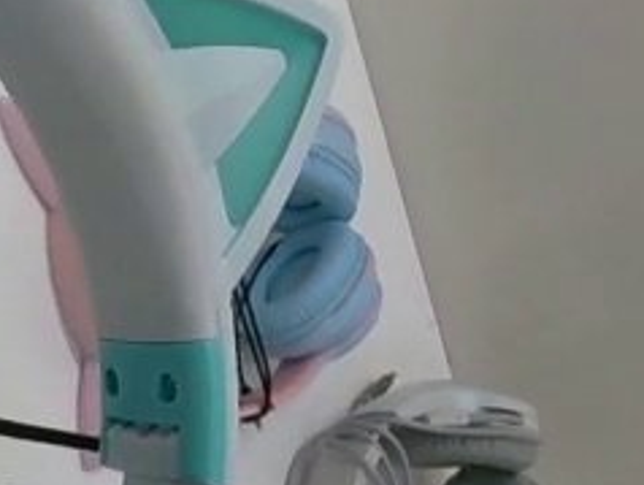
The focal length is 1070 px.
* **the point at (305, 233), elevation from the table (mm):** 40
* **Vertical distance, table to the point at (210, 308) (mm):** 260
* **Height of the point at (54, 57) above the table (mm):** 254
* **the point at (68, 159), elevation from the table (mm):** 248
